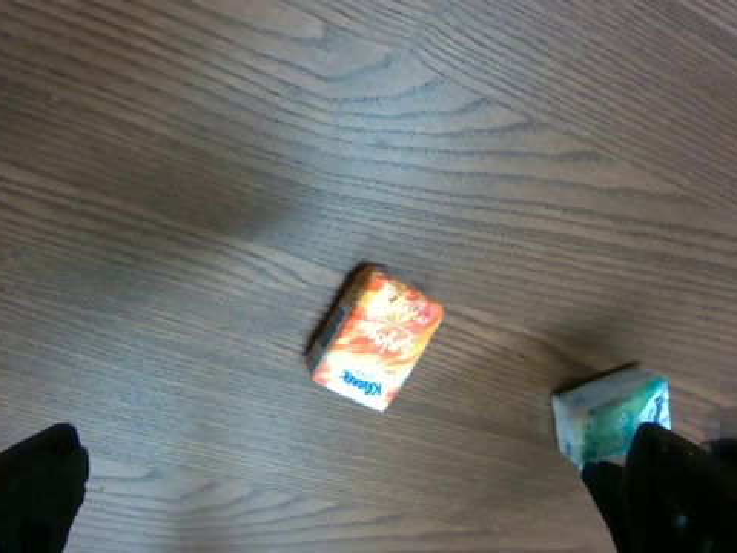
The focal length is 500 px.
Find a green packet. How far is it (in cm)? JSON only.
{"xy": [605, 407], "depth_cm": 33.1}
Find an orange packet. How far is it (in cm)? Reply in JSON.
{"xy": [383, 321], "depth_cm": 28.4}
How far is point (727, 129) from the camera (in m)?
0.315
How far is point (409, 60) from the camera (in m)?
0.268
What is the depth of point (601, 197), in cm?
31.4
